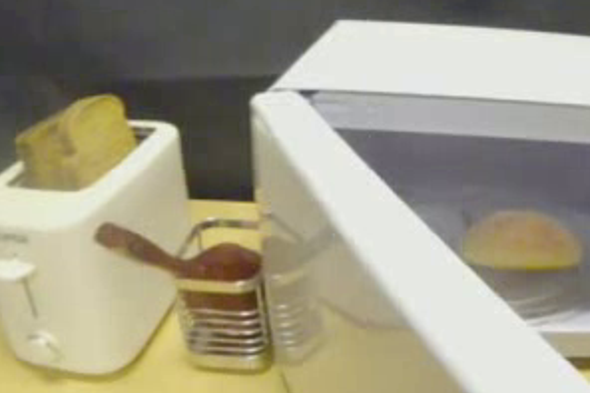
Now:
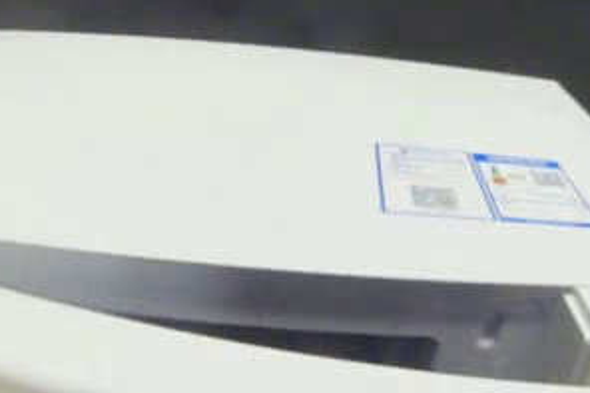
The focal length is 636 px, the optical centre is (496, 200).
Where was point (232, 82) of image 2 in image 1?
[537, 47]
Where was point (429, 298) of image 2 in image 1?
out of view
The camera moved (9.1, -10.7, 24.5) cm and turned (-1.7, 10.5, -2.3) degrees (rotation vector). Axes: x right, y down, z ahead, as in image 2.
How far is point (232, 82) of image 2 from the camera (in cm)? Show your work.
Match in image 1: (537, 47)
Lens distortion: too large to triangulate
Depth ≈ 33.9 cm
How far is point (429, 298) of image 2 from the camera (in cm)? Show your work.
Match in image 1: out of view, so can't triangulate
Depth ≈ 21.0 cm
